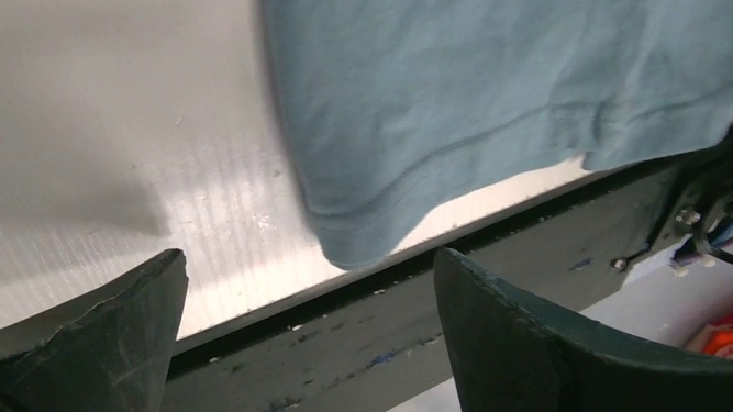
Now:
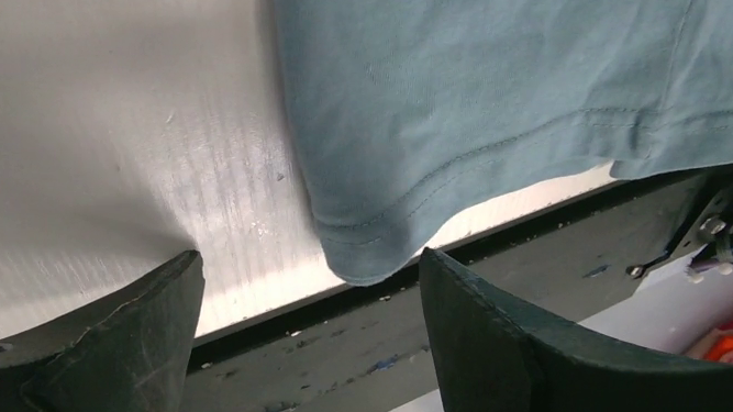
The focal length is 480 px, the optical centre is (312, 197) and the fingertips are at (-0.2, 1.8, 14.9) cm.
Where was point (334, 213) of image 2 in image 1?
[327, 202]
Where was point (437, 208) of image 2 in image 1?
[421, 198]
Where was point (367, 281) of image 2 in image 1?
[359, 266]
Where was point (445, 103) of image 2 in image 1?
[422, 102]
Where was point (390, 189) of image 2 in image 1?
[376, 180]
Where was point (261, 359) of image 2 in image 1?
[265, 354]
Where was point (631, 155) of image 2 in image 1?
[596, 145]
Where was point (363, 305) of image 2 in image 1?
[359, 299]
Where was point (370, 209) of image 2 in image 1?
[359, 198]
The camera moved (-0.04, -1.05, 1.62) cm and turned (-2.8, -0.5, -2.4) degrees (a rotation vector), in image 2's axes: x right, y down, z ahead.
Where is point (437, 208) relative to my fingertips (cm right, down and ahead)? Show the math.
In image 1: (421, 198)
Lens distortion: small
With the camera's turn undone = (421, 198) rotated by (2.8, 0.5, 2.4) degrees = (426, 179)
Shift in y = 179 - 208 = -29 px
Pixels from centre = 179 - 197 = -18 px
Depth = (focal length · move down - pixels from centre · move ahead) / shift = (480 · (-1.05) - (-18) · 1.62) / (-29) = (-504 - (-29.16)) / (-29) = -474.84 / (-29) = 16.4 cm
Right of the camera = (x - centre x) · depth / focal length = (437 - 312) · 16.4 / 480 = 4.3 cm
Down from the camera = (y - centre y) · depth / focal length = (208 - 197) · 16.4 / 480 = 0.4 cm
Offset = (right, down, depth) - fingertips = (4.3, 0.4, 16.4) - (-0.2, 1.8, 14.9) = (4.5, -1.4, 1.5) cm
Would closing now pinch that exact spot? no
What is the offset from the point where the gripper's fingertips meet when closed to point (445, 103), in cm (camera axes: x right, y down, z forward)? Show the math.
In image 1: (422, 102)
Lens distortion: small
With the camera's turn undone = (422, 102) rotated by (2.8, 0.5, 2.4) degrees = (432, 82)
Shift in y = 82 - 103 = -21 px
Pixels from centre = 82 - 197 = -115 px
Depth = (focal length · move down - pixels from centre · move ahead) / shift = (480 · (-1.05) - (-115) · 1.62) / (-21) = (-504 - (-186.3)) / (-21) = -317.7 / (-21) = 15.1 cm
Right of the camera = (x - centre x) · depth / focal length = (445 - 312) · 15.1 / 480 = 4.2 cm
Down from the camera = (y - centre y) · depth / focal length = (103 - 197) · 15.1 / 480 = -3.0 cm
Offset = (right, down, depth) - fingertips = (4.2, -3.0, 15.1) - (-0.2, 1.8, 14.9) = (4.4, -4.8, 0.2) cm
Would closing now pinch that exact spot? no
